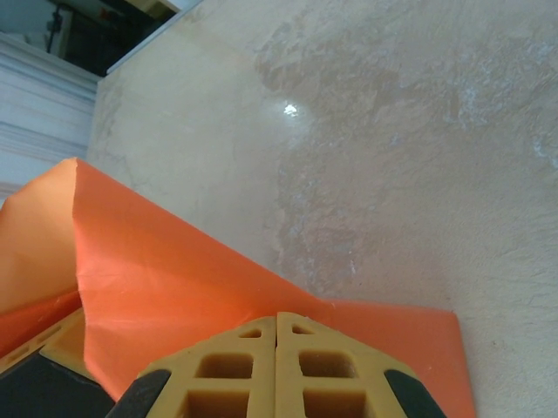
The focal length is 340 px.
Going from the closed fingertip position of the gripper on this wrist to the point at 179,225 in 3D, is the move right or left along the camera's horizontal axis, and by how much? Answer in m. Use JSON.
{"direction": "left", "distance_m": 0.029}

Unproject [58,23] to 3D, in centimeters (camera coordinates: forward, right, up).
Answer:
(247.2, -158.4, 133.0)

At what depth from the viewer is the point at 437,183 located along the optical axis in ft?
0.74

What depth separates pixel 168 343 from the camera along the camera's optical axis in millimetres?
97

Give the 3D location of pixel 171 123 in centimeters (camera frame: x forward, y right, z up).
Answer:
(46.9, -14.5, 11.5)

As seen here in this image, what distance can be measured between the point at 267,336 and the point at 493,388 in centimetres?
17.8

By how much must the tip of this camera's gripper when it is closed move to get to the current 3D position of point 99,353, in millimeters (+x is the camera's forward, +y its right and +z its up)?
(4, -51, -8)

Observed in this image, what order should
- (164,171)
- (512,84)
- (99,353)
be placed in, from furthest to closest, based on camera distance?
(164,171)
(512,84)
(99,353)

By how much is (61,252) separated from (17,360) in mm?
44

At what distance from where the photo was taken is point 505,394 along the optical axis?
18.3 cm

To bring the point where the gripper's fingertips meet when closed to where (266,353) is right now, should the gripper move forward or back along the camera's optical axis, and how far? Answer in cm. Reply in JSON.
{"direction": "back", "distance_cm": 2.4}

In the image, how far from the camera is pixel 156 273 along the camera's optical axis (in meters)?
0.09

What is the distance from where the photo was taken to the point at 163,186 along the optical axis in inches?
17.76

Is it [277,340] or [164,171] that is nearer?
[277,340]

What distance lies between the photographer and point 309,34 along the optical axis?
1.077 feet

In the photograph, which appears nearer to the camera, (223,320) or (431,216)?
(223,320)

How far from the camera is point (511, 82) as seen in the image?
20.9cm

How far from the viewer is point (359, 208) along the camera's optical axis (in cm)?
26.0

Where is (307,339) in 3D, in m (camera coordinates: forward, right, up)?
(0.076, 0.007, -0.029)

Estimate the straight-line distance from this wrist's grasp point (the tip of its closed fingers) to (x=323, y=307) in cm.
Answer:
1.5

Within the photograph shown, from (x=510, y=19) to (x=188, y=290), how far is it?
254mm

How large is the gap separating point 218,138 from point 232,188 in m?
0.07

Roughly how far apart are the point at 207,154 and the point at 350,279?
229 mm

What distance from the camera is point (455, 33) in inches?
9.31

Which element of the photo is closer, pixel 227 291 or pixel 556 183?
pixel 227 291

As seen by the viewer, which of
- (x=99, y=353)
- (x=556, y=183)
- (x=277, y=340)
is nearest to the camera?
(x=277, y=340)

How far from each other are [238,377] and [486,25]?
26.2cm
